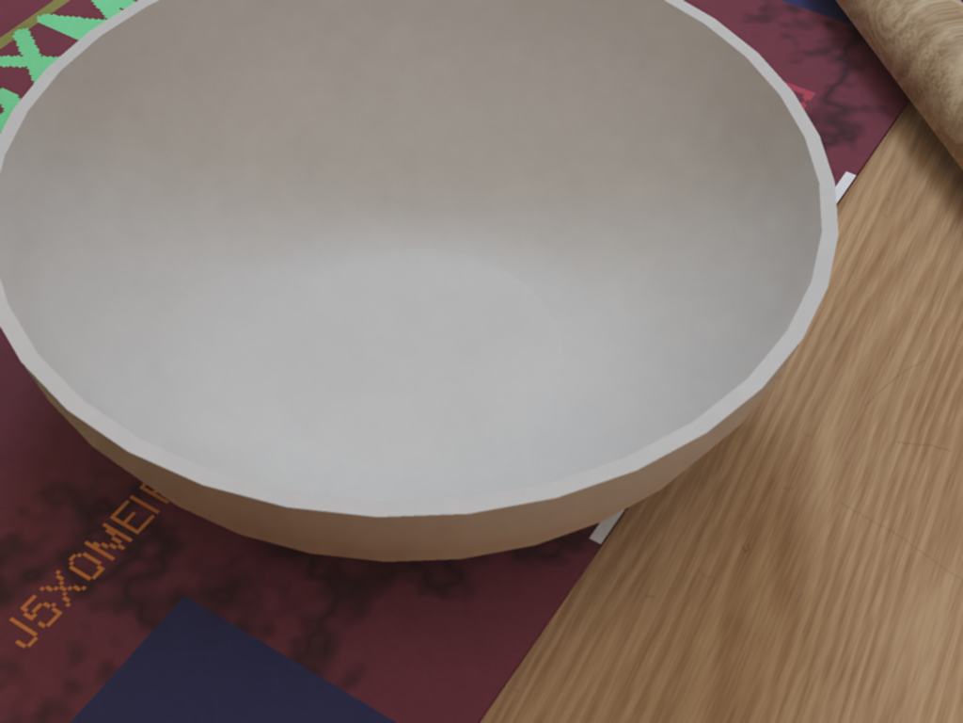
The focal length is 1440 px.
Give the depth of the spot at <65, 311> relative to the camera. No need to be exact.
Answer:
28 cm
Give the depth of the bowl at <410, 259> relative to the camera. No need to be exact.
Answer:
33 cm
Give the depth of the spot at <596, 281> relative to the camera. No need to be exact.
Answer:
32 cm
Give the depth of the spot at <936, 127> relative to the camera. No need to be exact.
Answer:
36 cm
Give the depth of the spot at <292, 232> relative to the camera. No need to be exact.
Answer:
33 cm
Give the depth of the spot at <430, 424> relative to the camera. No need to be exact.
Answer:
30 cm
